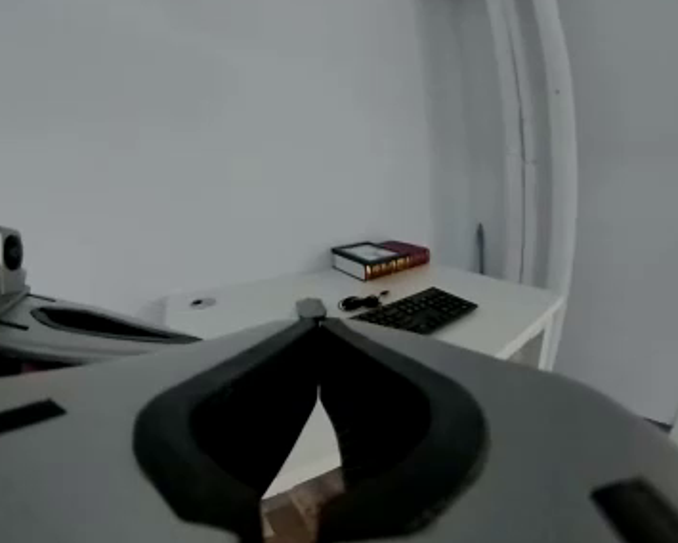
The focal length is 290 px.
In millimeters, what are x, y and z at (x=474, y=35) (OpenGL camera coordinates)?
(686, 1070, -996)

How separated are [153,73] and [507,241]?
1.307 metres

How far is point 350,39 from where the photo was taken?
0.782m

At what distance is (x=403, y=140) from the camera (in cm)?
101.0

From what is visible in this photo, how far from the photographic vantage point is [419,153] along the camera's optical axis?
106.7 centimetres

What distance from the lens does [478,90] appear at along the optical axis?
110.5 centimetres

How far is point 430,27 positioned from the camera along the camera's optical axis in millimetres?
958

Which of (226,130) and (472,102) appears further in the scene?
(472,102)

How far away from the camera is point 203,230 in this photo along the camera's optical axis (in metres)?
0.721

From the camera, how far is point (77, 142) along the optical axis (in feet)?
1.595

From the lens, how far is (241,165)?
72.4 centimetres

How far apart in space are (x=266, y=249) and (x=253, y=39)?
0.632 metres

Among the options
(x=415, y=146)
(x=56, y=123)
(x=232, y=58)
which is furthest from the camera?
(x=415, y=146)

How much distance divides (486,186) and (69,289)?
1600mm

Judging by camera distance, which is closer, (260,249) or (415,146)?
(260,249)

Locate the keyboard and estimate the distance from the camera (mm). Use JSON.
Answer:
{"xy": [419, 310], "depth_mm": 597}

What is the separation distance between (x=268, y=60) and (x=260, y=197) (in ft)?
1.370

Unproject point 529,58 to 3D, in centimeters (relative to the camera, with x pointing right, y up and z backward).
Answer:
(71.2, 70.1, -73.4)
